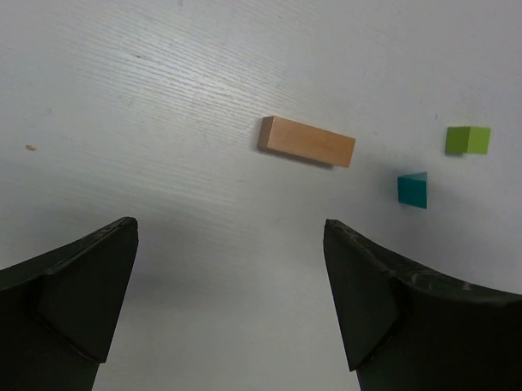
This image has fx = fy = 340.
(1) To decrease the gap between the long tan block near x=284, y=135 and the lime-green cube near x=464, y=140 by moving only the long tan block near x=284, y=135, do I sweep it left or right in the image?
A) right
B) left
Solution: A
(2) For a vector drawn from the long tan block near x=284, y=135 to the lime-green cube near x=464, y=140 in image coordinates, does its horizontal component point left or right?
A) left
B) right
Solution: B
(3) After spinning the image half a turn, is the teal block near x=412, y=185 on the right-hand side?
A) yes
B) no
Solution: B
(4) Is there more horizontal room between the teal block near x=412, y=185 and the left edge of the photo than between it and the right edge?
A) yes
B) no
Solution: A
